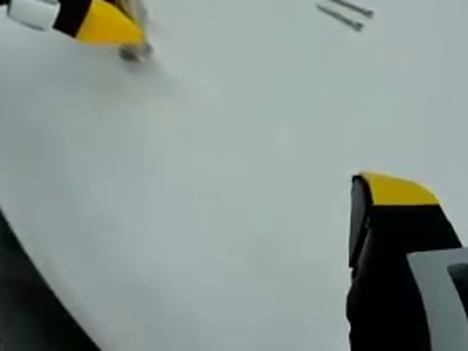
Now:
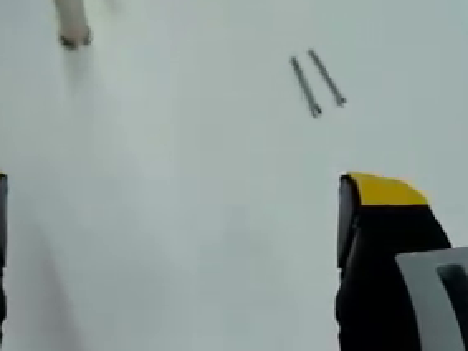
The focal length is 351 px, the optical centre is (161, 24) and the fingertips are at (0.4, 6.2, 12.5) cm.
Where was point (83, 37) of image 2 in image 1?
[144, 51]
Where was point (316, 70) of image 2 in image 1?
[339, 5]
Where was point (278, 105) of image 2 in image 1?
[329, 35]
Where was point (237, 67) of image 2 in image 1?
[282, 26]
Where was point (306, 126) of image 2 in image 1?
[356, 40]
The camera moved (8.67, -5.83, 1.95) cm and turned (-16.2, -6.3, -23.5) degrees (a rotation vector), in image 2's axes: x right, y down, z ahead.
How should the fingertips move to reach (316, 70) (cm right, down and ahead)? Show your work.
In image 1: (339, 5)
Lens distortion: too large to triangulate
Estimated depth ≈ 25.5 cm
Right of the camera ≈ 12.2 cm
Down from the camera ≈ 3.6 cm
Offset = (right, down, depth) - fingertips = (12.2, 3.6, 25.5) - (0.4, 6.2, 12.5) = (11.8, -2.6, 13.0) cm
Would closing now pinch that exact spot? no
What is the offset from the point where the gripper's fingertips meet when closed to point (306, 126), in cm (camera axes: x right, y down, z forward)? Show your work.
In image 1: (356, 40)
Lens distortion: too large to triangulate
Estimated depth ≈ 22.5 cm
Right of the camera ≈ 10.2 cm
Down from the camera ≈ 7.2 cm
Offset = (right, down, depth) - fingertips = (10.2, 7.2, 22.5) - (0.4, 6.2, 12.5) = (9.8, 1.0, 10.0) cm
Would closing now pinch that exact spot? no
